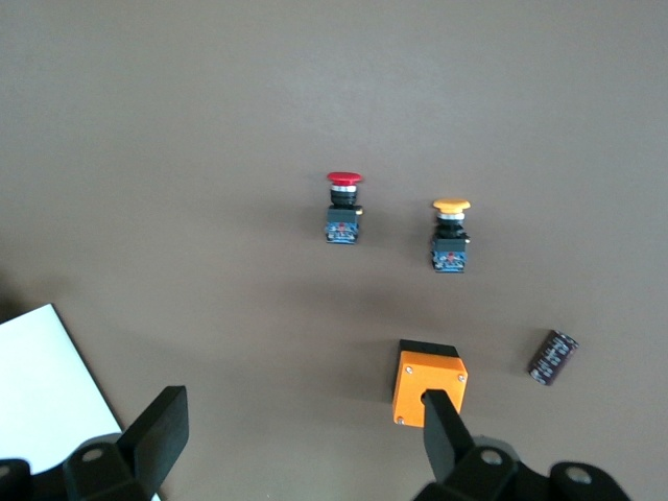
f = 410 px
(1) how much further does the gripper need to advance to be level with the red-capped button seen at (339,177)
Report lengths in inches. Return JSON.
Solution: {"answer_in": 11.3}
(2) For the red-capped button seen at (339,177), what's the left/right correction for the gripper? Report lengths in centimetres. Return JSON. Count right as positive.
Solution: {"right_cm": 1.7}
